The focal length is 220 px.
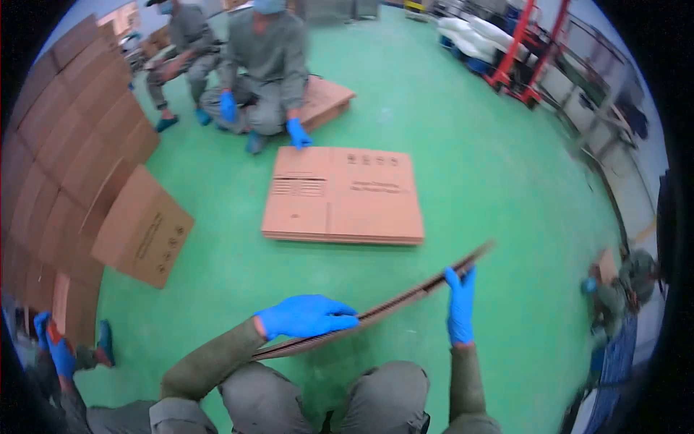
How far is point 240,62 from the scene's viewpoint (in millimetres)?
811

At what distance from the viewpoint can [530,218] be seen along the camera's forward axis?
4.199 ft

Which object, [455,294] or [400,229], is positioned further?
[400,229]

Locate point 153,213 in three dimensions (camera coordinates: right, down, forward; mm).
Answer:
(-666, -48, 618)

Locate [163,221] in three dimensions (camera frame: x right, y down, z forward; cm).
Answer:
(-66.7, -2.0, 68.0)

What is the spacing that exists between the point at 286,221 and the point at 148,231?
544 millimetres

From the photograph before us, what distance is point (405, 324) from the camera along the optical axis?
2.476ft

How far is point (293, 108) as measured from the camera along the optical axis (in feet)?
2.827

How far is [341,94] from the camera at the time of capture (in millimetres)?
1102

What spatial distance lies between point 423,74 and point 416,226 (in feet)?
3.768

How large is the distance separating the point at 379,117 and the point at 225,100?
2.824 feet

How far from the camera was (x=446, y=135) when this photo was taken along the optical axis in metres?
1.288

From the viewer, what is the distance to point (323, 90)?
1.079 m

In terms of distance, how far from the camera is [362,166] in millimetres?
911

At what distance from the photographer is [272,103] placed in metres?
0.886

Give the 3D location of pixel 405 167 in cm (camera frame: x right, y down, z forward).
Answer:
(31.5, -26.0, 93.3)

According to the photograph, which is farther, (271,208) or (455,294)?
(271,208)

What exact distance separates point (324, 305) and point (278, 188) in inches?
23.22

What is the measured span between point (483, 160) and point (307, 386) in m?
1.781

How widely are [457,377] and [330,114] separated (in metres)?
1.251
